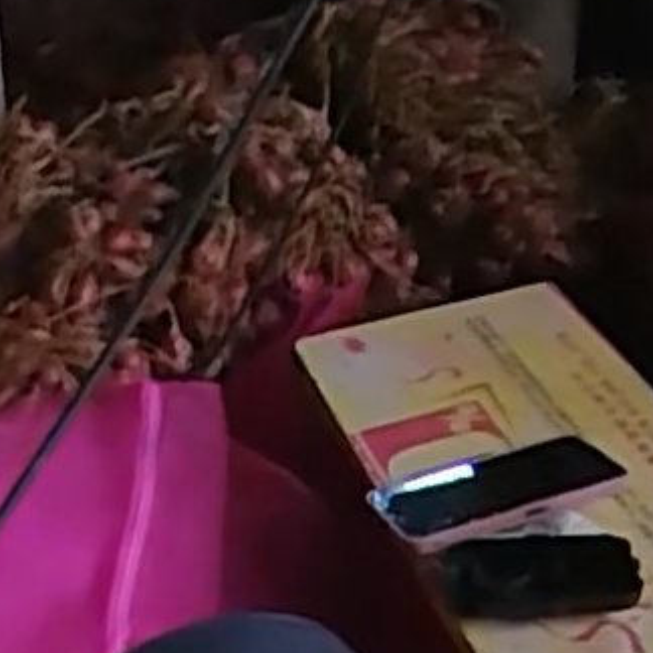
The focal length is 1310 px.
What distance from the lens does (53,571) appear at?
92.3cm

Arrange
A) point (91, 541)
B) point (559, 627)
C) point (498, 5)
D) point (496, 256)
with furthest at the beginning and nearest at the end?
point (498, 5), point (496, 256), point (91, 541), point (559, 627)

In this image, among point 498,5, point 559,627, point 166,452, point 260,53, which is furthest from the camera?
point 498,5

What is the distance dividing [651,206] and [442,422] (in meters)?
0.43

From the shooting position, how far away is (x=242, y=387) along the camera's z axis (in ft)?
3.68

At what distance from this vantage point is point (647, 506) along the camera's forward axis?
922 millimetres

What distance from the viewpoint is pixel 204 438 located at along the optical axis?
103.7cm

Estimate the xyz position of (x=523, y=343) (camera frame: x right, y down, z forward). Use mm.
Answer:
(161, 14, 1078)

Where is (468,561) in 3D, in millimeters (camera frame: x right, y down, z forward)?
(91, 150, 850)

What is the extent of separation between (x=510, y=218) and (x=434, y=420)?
32.7 centimetres

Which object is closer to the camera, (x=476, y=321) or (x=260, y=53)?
(x=476, y=321)

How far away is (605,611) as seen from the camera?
829mm

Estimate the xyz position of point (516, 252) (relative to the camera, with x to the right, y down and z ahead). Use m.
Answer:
(0.179, -0.070, 1.231)

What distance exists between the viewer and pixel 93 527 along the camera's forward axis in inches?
36.37

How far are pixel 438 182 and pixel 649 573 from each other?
1.782 ft

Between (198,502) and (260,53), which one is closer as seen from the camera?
(198,502)

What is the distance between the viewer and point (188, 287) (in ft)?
3.71

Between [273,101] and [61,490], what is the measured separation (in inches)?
20.37

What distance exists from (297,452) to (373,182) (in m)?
0.40

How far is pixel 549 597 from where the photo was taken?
0.83 meters

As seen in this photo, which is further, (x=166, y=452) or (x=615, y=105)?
(x=615, y=105)

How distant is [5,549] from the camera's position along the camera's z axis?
3.030ft

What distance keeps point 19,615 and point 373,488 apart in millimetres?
263
